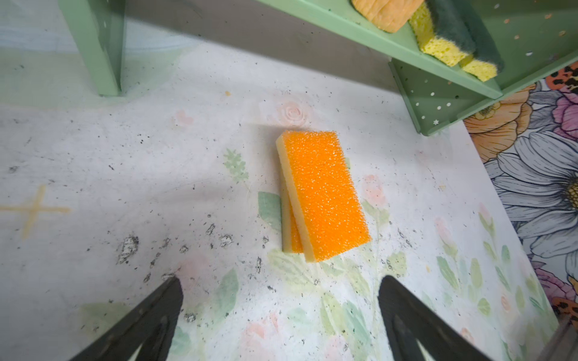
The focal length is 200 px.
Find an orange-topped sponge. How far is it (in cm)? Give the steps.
Location: (330, 220)
Edge pixels: (305, 131), (339, 253)
Apparent span = sqrt((339 - 305)^2 + (253 - 131)^2) = 127 px
True span: about 11.3 cm
Distance from the camera = focal length * true span / apparent span = 200 * 11.3 / 127 = 17.8 cm
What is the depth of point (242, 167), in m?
0.211
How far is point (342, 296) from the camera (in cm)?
21.4
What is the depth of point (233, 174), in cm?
20.4
